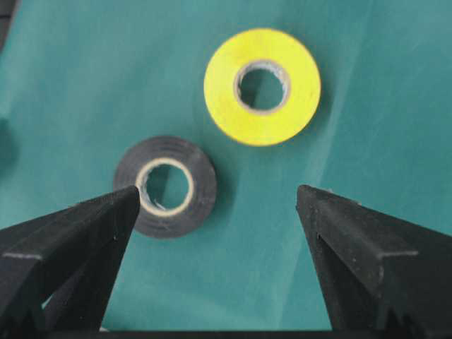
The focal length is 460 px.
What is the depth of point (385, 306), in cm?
8.5
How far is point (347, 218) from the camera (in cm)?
10.9
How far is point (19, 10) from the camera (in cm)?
29.4
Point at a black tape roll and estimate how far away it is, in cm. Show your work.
Location: (157, 222)
Edge pixels: (143, 140), (191, 230)
Apparent span = sqrt((191 - 143)**2 + (230 - 140)**2) = 102 px
True span ~ 6.3 cm
Distance from the camera = focal length * true span / apparent span = 460 * 6.3 / 102 = 28.4 cm
